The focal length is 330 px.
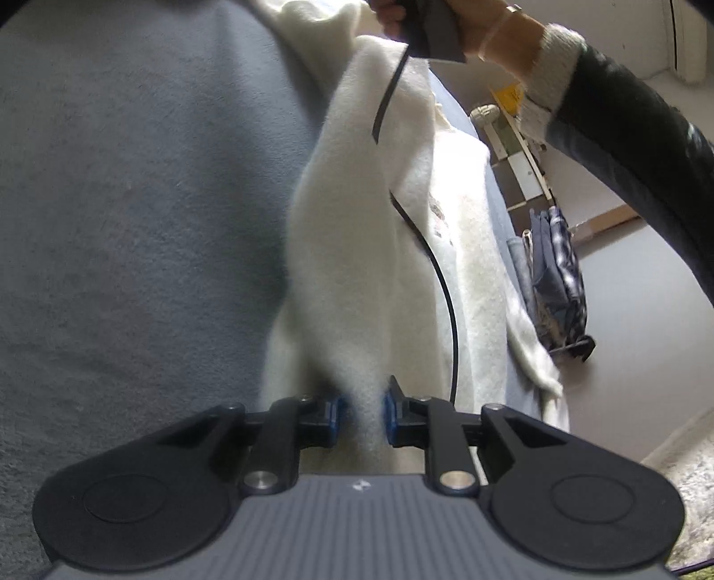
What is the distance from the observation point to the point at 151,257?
0.114 m

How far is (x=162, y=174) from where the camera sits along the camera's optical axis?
124 millimetres

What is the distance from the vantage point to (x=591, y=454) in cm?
6.0

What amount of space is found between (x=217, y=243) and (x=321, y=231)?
0.048 m

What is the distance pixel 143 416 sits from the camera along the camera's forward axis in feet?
0.318

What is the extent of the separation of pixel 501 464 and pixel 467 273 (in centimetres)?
30.6

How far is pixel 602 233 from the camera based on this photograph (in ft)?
5.137

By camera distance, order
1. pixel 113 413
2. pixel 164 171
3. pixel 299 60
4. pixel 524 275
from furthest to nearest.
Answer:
pixel 524 275
pixel 299 60
pixel 164 171
pixel 113 413

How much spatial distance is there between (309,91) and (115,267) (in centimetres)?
22.6

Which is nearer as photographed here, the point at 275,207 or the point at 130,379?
the point at 130,379

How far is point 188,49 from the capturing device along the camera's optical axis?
0.147 meters

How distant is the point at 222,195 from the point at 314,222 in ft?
0.162

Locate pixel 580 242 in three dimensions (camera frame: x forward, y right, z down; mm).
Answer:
(1628, 1290, -399)

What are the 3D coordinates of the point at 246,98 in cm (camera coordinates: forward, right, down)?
(17.8, -7.4, -13.8)

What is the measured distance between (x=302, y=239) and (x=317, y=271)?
0.017 metres

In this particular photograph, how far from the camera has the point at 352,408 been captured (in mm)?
139

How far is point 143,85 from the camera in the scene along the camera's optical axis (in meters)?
0.120

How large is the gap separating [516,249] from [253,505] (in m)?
0.781

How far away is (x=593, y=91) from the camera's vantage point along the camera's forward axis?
161 mm

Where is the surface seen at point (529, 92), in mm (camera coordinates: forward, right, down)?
(192, 130, -166)

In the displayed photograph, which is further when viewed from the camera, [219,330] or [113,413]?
[219,330]

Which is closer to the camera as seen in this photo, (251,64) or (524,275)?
(251,64)

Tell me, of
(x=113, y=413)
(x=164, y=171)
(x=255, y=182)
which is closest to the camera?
(x=113, y=413)
